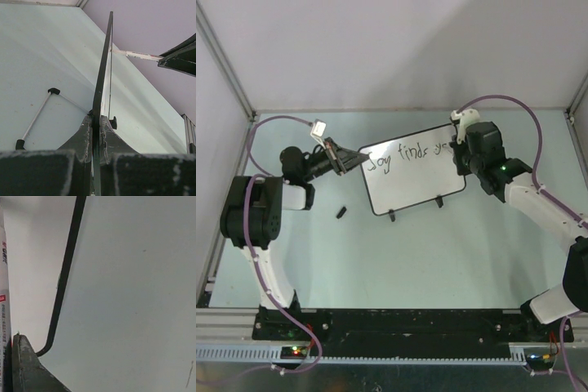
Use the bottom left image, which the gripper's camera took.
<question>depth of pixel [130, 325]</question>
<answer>345 mm</answer>
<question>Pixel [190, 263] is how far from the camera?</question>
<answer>372 mm</answer>
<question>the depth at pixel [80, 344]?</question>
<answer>329 mm</answer>
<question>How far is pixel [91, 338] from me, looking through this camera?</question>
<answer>332 mm</answer>
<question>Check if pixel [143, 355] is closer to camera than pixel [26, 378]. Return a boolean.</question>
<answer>false</answer>
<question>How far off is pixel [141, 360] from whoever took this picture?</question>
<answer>343 mm</answer>
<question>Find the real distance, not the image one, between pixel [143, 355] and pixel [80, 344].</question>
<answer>59 mm</answer>
